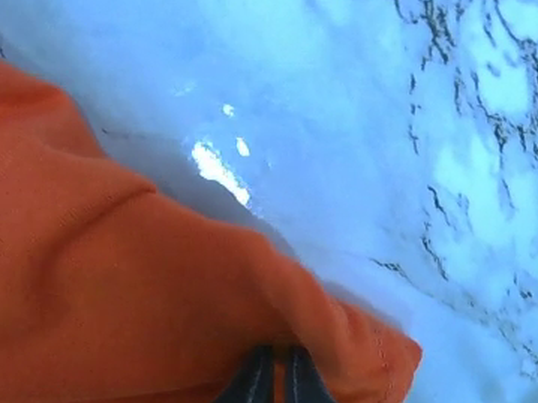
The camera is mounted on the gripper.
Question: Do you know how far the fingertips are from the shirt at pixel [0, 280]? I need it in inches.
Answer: 2.6

